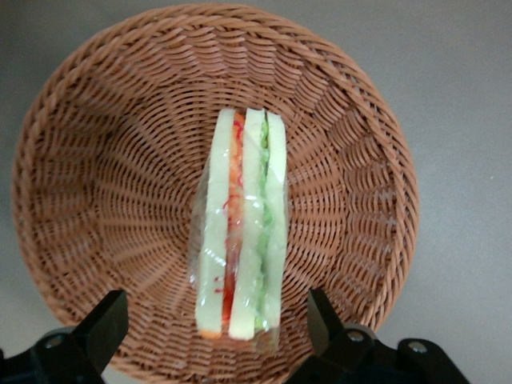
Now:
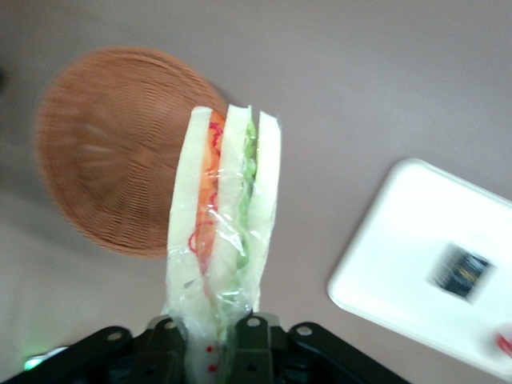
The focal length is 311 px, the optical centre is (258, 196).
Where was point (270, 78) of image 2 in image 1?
[469, 163]
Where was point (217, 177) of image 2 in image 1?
moved
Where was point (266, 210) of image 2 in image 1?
moved
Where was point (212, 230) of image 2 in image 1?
moved
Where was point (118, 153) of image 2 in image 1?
[161, 183]
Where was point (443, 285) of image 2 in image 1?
out of view
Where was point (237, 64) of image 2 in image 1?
[426, 118]
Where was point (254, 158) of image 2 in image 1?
moved
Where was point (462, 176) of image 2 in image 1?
out of view
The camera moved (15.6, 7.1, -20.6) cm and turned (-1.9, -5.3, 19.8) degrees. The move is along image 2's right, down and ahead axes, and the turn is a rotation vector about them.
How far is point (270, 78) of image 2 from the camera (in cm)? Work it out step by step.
In image 1: (469, 163)
Lens distortion: small
Without the rotation = (469, 163) rotated by (1.9, 5.3, -19.8) degrees = (487, 70)
Parallax in x = 487 - 270 = 217 px
Pixels from centre = 487 - 258 = 229 px
Depth = (focal length × move right - pixels from centre × move ahead) / parallax = (311 × 15.6 - 229 × (-20.6)) / 217 = (4851.6 - (-4717.4)) / 217 = 9569 / 217 = 44.1 cm
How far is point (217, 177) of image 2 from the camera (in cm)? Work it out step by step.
In image 1: it moved, so can't triangulate
Estimated depth ≈ 12.9 cm
